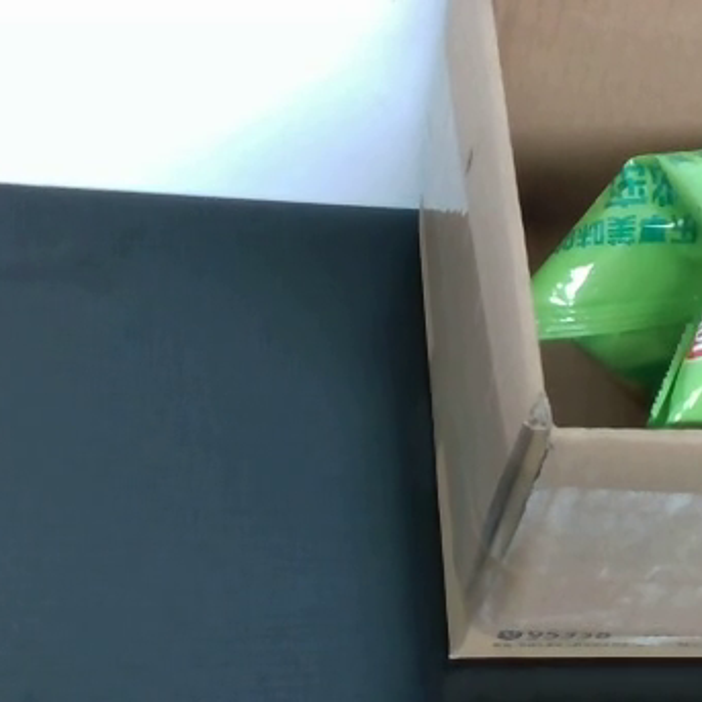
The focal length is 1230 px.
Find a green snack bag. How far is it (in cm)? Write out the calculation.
Pixel: (633, 271)
Opposite edges: (586, 348), (676, 195)
Span in pixels = sqrt((676 - 586)^2 + (348 - 195)^2) = 178 px
True span: about 5.4 cm
Depth = focal length * true span / span in pixels = 1230 * 5.4 / 178 = 37.3 cm
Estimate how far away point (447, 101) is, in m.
0.455
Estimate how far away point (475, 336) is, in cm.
38.8
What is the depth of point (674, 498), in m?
0.335
